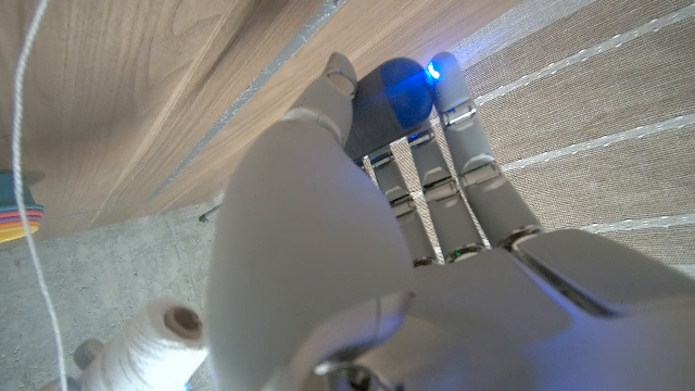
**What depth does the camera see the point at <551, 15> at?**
~317 mm

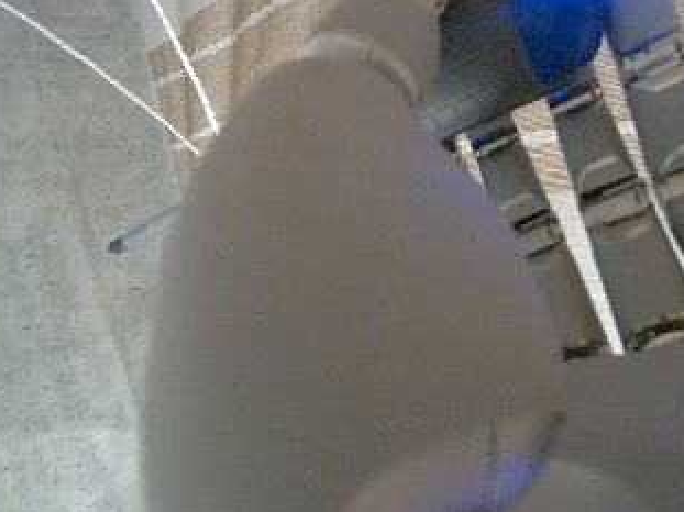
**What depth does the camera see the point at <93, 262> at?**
~962 mm

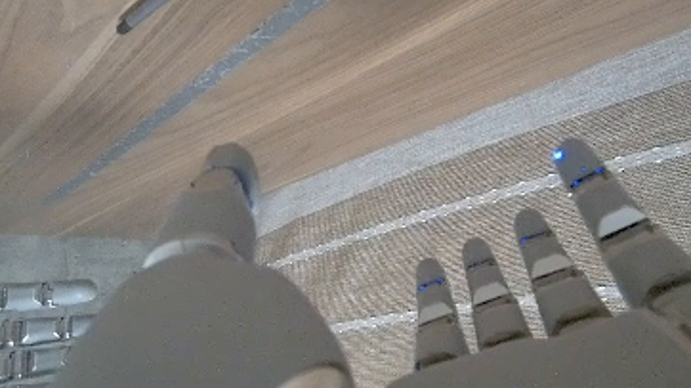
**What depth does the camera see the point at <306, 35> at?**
~324 mm

